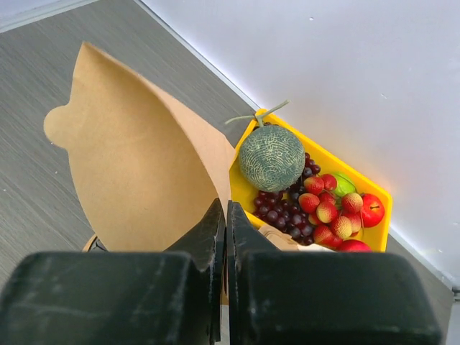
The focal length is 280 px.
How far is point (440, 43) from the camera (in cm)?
42.7
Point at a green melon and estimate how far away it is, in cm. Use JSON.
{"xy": [272, 152], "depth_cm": 46.6}
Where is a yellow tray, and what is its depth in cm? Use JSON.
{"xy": [374, 236], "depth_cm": 59.8}
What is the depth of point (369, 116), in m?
0.563
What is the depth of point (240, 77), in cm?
68.6
